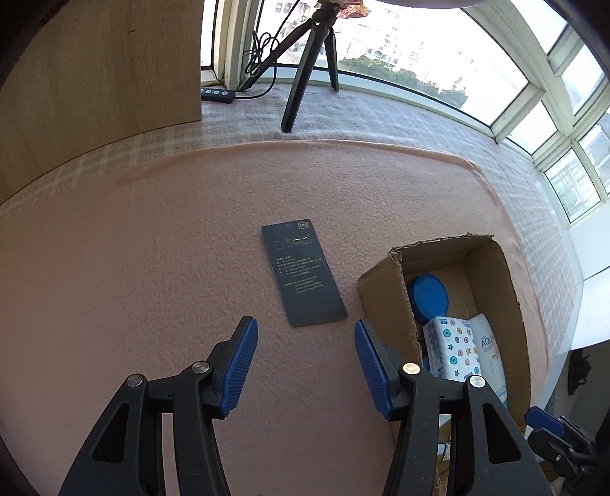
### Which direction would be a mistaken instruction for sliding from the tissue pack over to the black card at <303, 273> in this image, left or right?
right

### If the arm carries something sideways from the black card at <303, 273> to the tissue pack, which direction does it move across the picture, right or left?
right

